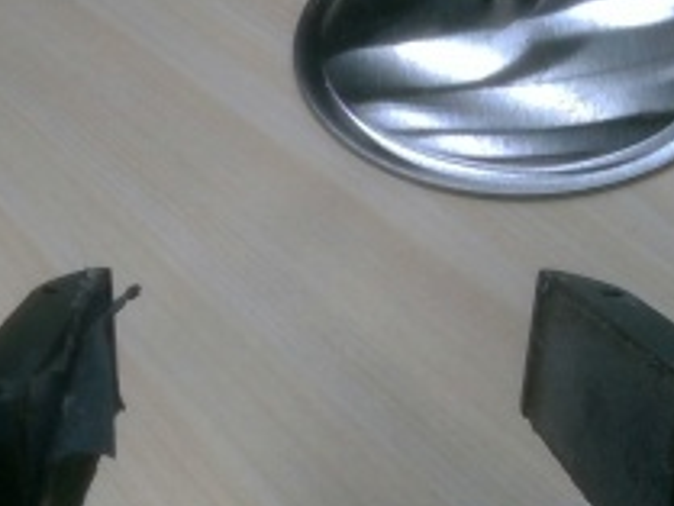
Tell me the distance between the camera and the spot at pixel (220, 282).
204 mm
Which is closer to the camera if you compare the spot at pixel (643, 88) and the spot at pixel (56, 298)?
the spot at pixel (56, 298)
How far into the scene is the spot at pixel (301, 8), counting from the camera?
270 mm
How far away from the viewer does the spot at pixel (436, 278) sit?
199 mm
